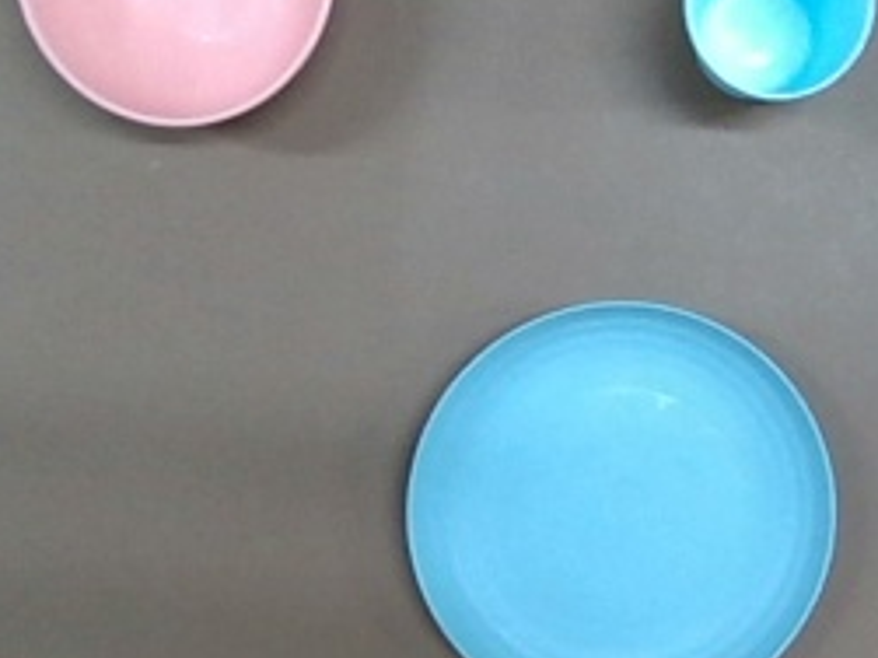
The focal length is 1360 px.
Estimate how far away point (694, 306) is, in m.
0.643
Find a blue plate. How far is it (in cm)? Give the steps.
Location: (620, 502)
Edge pixels: (407, 512), (834, 512)
Size in the image = 834 - 407 = 427 px
Actual size ≈ 20.1 cm
Distance from the camera = focal length * actual size / size in the image = 1360 * 20.1 / 427 = 64.0 cm
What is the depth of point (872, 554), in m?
0.660
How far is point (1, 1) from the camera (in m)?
0.622
